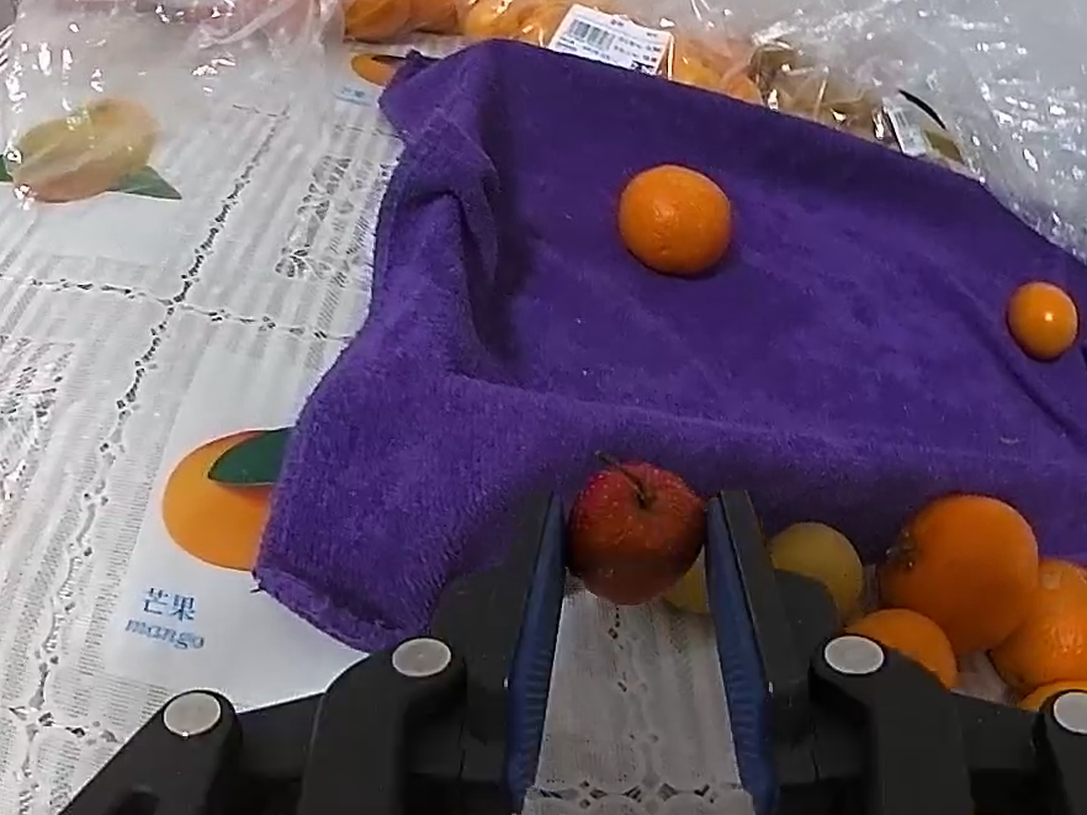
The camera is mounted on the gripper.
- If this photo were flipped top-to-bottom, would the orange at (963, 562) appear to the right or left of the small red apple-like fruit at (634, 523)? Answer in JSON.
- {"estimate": "right"}
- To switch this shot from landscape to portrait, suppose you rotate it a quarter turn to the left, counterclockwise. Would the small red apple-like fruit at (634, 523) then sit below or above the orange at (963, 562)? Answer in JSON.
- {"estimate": "below"}
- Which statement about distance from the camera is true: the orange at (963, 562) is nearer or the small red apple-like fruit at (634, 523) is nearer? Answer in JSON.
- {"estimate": "the small red apple-like fruit is nearer"}
